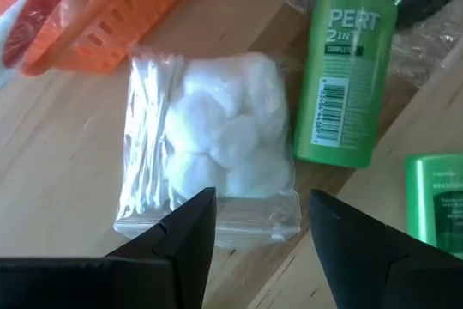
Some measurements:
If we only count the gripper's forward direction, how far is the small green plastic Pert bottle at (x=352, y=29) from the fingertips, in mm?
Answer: It's 43mm.
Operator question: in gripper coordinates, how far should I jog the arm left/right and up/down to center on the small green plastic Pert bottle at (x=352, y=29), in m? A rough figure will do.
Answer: You'd move 0.04m to the right and 0.07m up.
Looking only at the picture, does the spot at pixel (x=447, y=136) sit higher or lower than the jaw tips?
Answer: In the picture, the spot at pixel (x=447, y=136) appears higher than the jaw tips.
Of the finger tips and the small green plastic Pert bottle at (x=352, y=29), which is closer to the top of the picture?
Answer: The small green plastic Pert bottle at (x=352, y=29) is nearer the top of the picture than the finger tips.
